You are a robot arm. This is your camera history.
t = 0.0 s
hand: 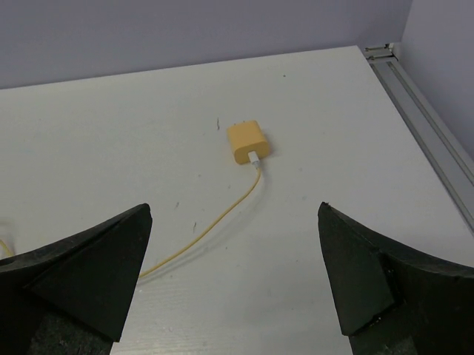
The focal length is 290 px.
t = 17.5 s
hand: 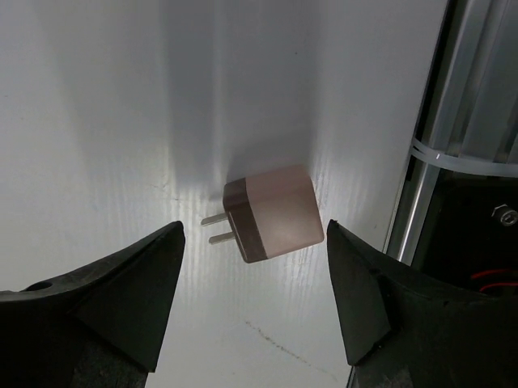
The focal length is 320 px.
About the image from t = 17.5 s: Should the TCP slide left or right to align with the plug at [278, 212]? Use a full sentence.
Relative to the gripper, the plug at [278, 212] is on the right.

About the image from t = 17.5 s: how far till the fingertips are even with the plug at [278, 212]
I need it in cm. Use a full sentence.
The approach depth from the fingertips to the plug at [278, 212] is about 1.2cm.

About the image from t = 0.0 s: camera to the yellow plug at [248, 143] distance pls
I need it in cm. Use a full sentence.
The distance between the lens and the yellow plug at [248, 143] is 33.9cm.

